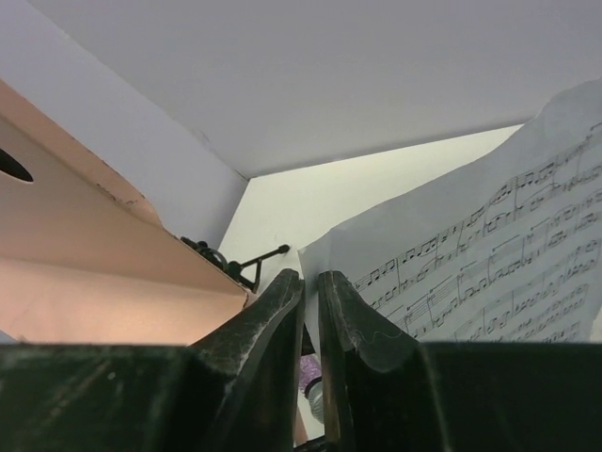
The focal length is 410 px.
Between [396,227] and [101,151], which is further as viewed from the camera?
[101,151]

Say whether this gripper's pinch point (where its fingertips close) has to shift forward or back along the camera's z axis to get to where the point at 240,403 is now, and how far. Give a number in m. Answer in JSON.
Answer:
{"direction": "back", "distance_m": 0.100}

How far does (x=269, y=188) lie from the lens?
39.63 inches

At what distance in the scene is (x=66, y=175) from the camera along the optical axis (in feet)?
0.28

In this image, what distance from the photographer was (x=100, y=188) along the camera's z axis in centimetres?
8.5

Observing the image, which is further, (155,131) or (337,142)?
(155,131)

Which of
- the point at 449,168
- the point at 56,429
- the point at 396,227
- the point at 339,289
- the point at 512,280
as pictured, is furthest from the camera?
the point at 449,168

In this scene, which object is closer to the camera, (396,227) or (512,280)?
(396,227)

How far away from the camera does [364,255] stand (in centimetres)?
15.1

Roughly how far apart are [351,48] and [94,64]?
1.822 feet

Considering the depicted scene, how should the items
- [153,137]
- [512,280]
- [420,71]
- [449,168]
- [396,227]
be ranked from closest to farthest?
[396,227], [512,280], [420,71], [449,168], [153,137]

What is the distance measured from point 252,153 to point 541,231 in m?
0.86

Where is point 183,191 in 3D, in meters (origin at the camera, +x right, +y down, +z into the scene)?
(-0.279, -0.082, 0.988)

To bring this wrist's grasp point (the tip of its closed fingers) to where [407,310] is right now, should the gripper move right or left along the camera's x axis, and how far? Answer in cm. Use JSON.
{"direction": "right", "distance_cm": 4.2}

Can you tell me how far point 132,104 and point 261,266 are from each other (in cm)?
46.3

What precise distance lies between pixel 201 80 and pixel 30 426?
0.86 metres

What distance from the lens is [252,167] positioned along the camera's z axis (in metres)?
1.06

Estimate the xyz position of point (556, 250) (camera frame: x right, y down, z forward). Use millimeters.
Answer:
(127, 12, 196)

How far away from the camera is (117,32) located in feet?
2.54

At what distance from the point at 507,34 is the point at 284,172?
23.03 inches

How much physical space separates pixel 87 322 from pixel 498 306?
180mm

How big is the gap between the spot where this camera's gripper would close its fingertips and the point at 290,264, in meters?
0.66

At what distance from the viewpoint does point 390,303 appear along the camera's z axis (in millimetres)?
164

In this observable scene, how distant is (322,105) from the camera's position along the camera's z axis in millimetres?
764

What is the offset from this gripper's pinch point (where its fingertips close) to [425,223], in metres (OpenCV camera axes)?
(0.046, -0.019, 0.009)

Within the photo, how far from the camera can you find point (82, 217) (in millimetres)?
108

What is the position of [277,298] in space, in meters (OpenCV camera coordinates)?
(-0.006, 0.019, 0.108)
